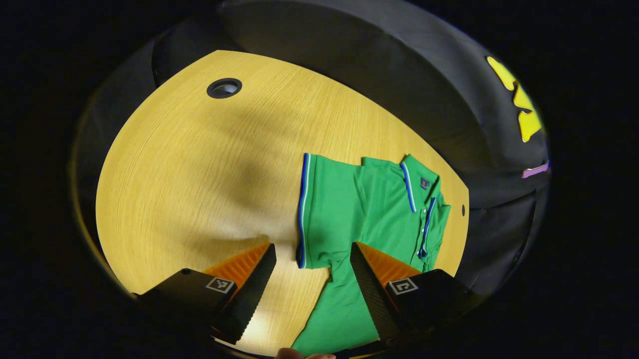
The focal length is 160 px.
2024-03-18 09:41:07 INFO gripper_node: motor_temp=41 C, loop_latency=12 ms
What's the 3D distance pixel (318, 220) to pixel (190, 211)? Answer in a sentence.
The distance of pixel (318, 220) from pixel (190, 211) is about 153 mm.

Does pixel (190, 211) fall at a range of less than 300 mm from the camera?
yes

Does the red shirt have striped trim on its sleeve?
It has striped trim, but it's green.

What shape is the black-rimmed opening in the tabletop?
Round

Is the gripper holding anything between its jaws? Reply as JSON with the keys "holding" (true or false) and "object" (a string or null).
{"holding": false, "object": null}

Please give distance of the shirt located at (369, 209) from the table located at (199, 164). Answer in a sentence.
Going straight from the shirt located at (369, 209) to the table located at (199, 164) covers 236 mm.

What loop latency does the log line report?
12 ms

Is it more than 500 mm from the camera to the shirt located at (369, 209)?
no

